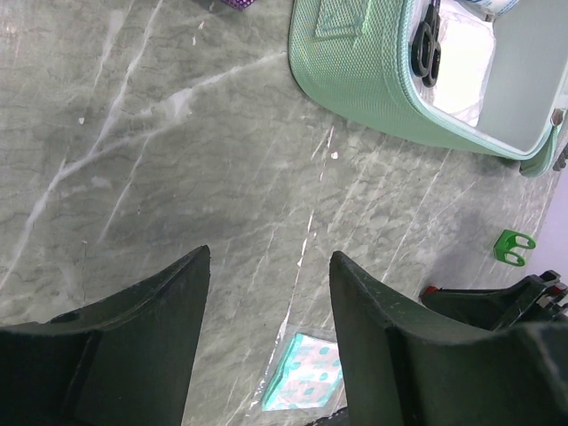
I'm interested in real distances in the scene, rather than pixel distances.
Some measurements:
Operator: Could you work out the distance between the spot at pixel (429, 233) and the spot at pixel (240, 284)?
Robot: ~23.7 cm
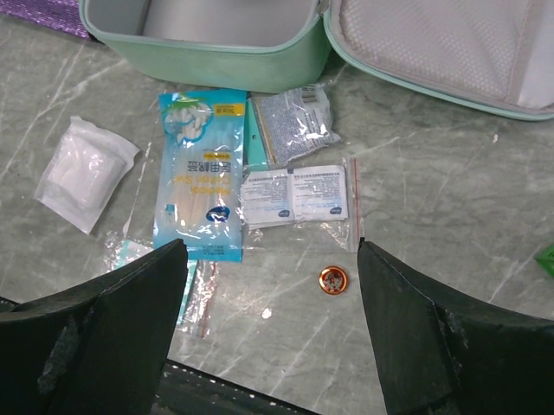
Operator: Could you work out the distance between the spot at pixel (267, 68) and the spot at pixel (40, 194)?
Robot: ~30.3 cm
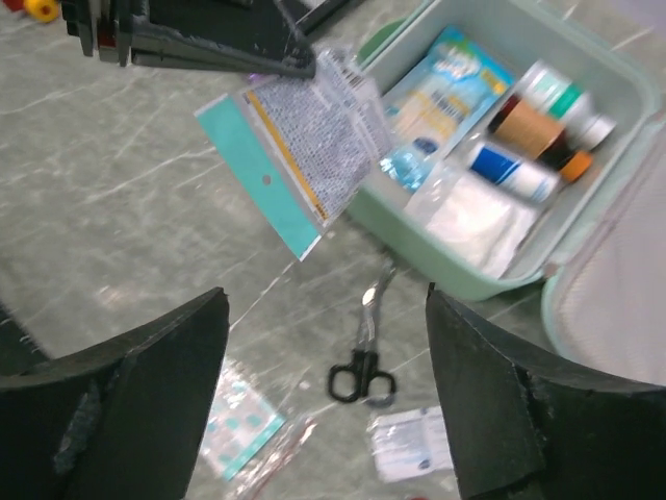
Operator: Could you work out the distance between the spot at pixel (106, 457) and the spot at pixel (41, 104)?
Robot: ~49.5 cm
